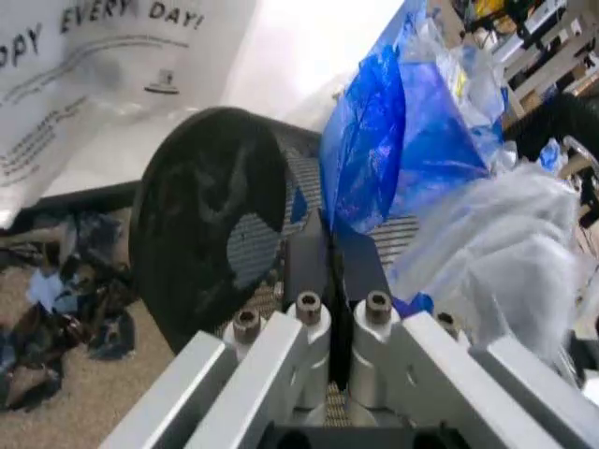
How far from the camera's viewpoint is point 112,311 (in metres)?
0.434

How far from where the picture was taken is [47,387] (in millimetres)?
368

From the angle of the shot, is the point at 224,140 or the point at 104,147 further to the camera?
the point at 104,147

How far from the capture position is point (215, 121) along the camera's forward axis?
28.6 cm

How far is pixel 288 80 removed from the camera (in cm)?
49.8

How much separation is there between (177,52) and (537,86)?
270.0 centimetres

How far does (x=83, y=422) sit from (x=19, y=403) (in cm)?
6.8

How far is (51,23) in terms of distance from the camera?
20.8 centimetres

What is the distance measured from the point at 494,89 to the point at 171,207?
1.032 metres

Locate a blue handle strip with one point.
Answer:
[360,168]

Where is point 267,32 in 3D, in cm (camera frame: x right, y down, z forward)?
(-4.0, -18.7, 39.0)

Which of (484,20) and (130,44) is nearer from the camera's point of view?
(130,44)

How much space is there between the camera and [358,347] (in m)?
0.089

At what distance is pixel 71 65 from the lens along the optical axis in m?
0.244

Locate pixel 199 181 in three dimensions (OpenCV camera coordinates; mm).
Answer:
(-95, -33, 293)

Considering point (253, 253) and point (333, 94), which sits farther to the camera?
point (333, 94)

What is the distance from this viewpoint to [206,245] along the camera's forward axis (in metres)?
0.316

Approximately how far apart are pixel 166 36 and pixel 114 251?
277 millimetres
